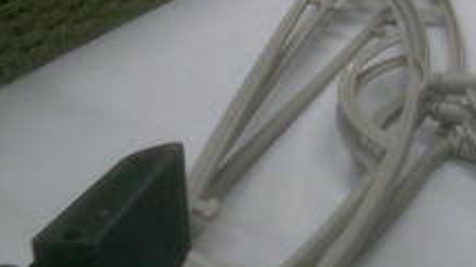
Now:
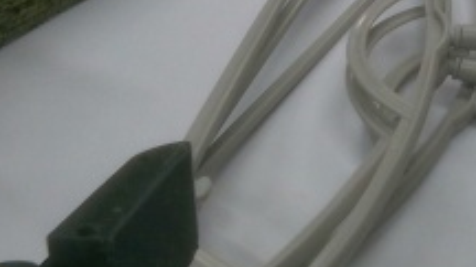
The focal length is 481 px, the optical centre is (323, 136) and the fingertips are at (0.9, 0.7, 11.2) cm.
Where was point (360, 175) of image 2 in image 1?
[350, 201]
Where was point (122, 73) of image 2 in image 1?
[125, 109]
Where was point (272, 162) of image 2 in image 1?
[269, 191]
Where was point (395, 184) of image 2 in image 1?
[381, 210]
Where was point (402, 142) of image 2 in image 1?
[387, 172]
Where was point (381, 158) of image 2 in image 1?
[369, 186]
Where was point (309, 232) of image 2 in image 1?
[305, 250]
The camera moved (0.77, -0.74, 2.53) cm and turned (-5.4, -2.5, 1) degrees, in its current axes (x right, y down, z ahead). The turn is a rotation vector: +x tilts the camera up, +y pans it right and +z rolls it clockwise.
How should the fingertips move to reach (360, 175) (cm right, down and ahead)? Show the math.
In image 1: (350, 201)
Lens distortion: small
Corrected for the turn = (350, 201) rotated by (5.4, 2.5, -1) degrees = (372, 155)
Shift in y = 155 - 175 = -20 px
Pixels from centre = 155 - 136 = 19 px
Depth = (focal length * move down - pixels from centre * move ahead) / shift = (481 * (-0.74) - 19 * 2.53) / (-20) = (-355.94 - 48.07) / (-20) = -404.01 / (-20) = 20.2 cm
Right of the camera = (x - centre x) * depth / focal length = (360 - 323) * 20.2 / 481 = 1.6 cm
Down from the camera = (y - centre y) * depth / focal length = (175 - 136) * 20.2 / 481 = 1.6 cm
Offset = (right, down, depth) - fingertips = (1.6, 1.6, 20.2) - (0.9, 0.7, 11.2) = (0.7, 0.9, 9.0) cm
Between the fingers? no
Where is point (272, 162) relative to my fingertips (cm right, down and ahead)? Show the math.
In image 1: (269, 191)
Lens distortion: small
Corrected for the turn = (269, 191) rotated by (5.4, 2.5, -1) degrees = (291, 146)
Shift in x = 291 - 272 = 19 px
Pixels from centre = 291 - 323 = -32 px
Depth = (focal length * move right - pixels from centre * move ahead) / shift = (481 * 0.77 - (-32) * 2.53) / 19 = (370.37 - (-80.96)) / 19 = 451.33 / 19 = 23.8 cm
Right of the camera = (x - centre x) * depth / focal length = (272 - 323) * 23.8 / 481 = -2.5 cm
Down from the camera = (y - centre y) * depth / focal length = (162 - 136) * 23.8 / 481 = 1.3 cm
Offset = (right, down, depth) - fingertips = (-2.5, 1.3, 23.8) - (0.9, 0.7, 11.2) = (-3.4, 0.6, 12.6) cm
Between the fingers? no
